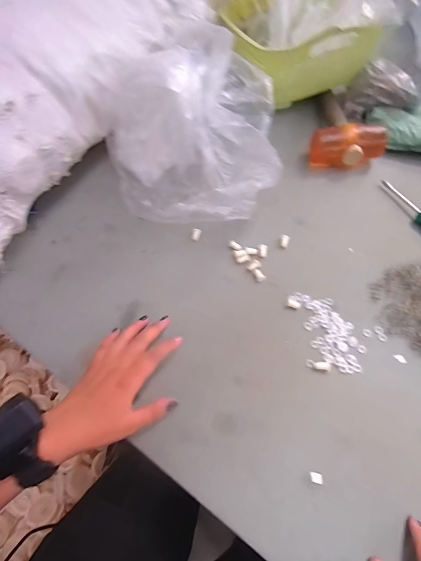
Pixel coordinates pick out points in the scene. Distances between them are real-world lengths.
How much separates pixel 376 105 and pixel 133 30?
16.68 inches

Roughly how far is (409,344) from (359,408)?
106 millimetres

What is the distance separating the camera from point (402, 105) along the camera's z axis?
528 mm

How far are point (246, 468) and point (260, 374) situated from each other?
3.78 inches

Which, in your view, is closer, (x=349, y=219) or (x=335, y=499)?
(x=335, y=499)

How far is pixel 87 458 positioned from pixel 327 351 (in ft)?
1.93

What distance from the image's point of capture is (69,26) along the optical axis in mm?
370

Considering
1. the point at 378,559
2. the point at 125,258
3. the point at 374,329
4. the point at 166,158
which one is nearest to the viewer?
the point at 378,559

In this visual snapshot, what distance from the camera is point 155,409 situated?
313 millimetres

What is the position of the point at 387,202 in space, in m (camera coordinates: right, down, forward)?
(0.273, -0.120, 0.464)

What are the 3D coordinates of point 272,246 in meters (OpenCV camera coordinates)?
(0.087, -0.048, 0.425)

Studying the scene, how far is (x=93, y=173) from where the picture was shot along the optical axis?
0.47 metres

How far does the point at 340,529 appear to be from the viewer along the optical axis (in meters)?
0.29

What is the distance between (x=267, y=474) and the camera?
304mm

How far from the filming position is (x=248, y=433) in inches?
12.57

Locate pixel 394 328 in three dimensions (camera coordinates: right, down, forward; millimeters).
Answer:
(229, 60, 373)

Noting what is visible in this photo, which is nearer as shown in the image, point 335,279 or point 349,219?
point 335,279

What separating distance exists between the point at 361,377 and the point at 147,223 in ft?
1.14

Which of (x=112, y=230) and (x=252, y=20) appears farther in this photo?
(x=252, y=20)

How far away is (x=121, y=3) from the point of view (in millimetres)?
407

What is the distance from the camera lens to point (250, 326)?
377mm

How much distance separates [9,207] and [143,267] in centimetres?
17.7

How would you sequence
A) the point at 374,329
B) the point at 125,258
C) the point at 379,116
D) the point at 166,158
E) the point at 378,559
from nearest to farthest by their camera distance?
the point at 378,559
the point at 374,329
the point at 125,258
the point at 166,158
the point at 379,116
